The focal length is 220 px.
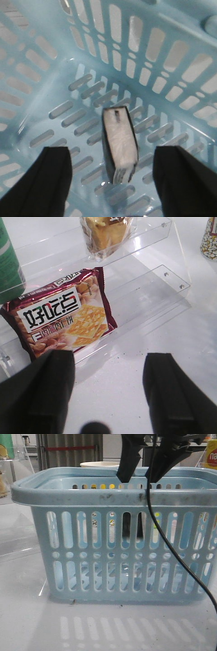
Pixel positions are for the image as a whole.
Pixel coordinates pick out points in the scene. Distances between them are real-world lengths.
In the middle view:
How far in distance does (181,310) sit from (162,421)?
15.01 inches

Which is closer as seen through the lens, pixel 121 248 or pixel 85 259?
pixel 85 259

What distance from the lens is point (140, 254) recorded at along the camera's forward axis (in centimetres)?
53.8

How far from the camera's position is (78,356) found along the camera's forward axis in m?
0.373

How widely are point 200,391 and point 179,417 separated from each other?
0.060ft

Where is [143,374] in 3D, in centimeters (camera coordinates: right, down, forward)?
(1.8, 2.6, 11.8)

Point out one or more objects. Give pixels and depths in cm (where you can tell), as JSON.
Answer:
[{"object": "maroon biscuit packet", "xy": [60, 319], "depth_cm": 30.5}, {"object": "clear acrylic shelf", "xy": [147, 234]}, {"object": "white table", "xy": [118, 365], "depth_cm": 36.4}]

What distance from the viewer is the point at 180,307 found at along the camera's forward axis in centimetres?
43.7

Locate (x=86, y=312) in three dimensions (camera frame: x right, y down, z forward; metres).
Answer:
(-0.033, -0.019, 0.326)

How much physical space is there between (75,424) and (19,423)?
0.262 meters

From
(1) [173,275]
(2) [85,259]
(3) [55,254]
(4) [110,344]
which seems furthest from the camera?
(3) [55,254]

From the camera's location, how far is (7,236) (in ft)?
0.853

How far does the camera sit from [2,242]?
9.95 inches

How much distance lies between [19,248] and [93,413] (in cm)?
43.4

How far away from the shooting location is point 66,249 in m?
0.544

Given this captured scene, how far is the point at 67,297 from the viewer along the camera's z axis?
29.6cm

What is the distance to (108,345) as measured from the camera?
387 millimetres

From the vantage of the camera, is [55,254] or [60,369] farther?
[55,254]
